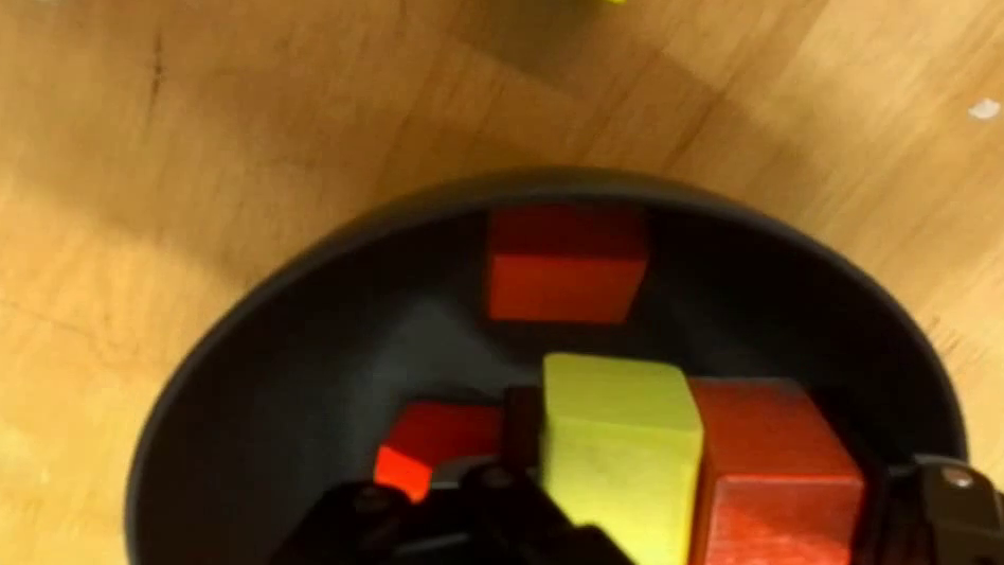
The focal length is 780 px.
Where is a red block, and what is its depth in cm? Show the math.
Position in the image: (568, 249)
Endpoints: (489, 261), (645, 265)
Size in pixels = sqrt((645 - 489)^2 + (265 - 261)^2) = 156 px
Physical size: about 3.5 cm
Distance = focal length * physical size / size in pixels = 780 * 3.5 / 156 = 17.5 cm
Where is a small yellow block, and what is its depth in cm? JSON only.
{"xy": [620, 461], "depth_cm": 14.1}
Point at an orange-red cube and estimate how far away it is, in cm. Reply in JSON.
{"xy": [445, 433], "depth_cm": 20.0}
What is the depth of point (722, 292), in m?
0.192
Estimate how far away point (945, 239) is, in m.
0.202
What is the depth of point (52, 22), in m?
0.162
